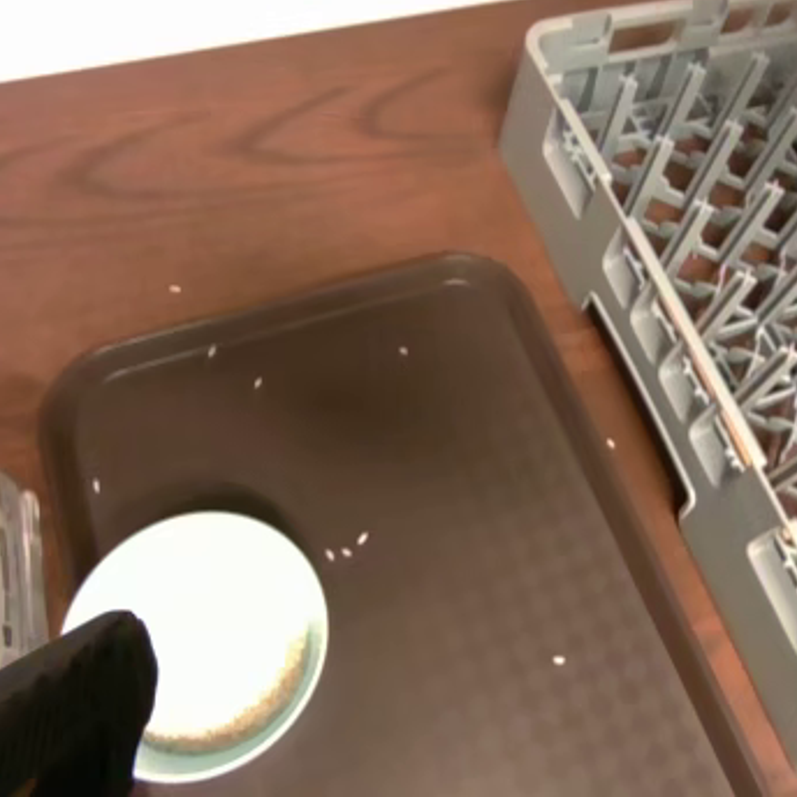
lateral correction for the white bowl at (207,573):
Left.
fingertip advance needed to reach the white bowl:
22.8 centimeters.
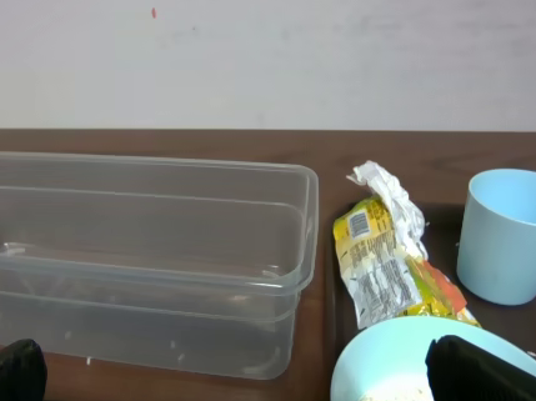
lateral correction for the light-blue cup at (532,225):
Right.
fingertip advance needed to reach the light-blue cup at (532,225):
15.5 centimeters.
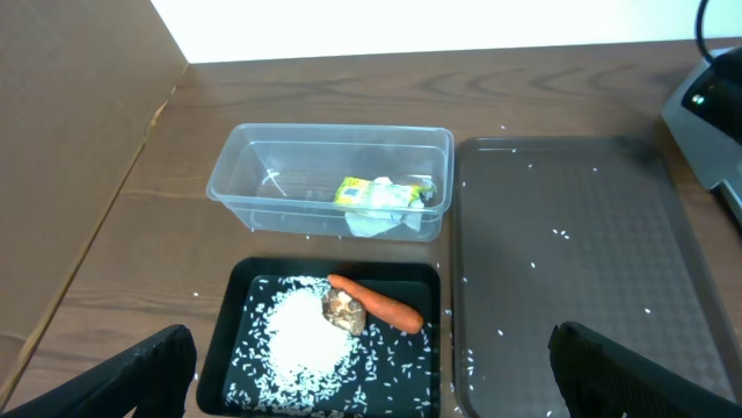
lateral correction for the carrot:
Right.
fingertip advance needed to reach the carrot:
28.8 centimeters.
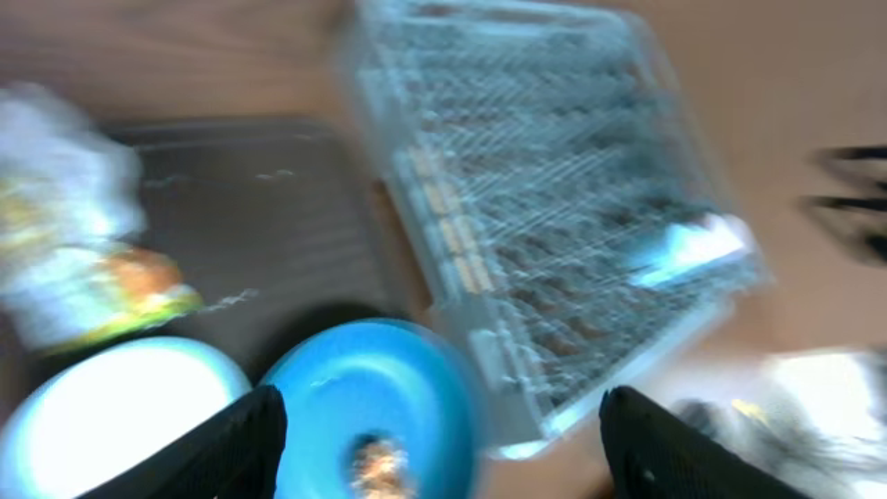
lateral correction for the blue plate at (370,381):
Left.
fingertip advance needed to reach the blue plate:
24.5 centimeters.
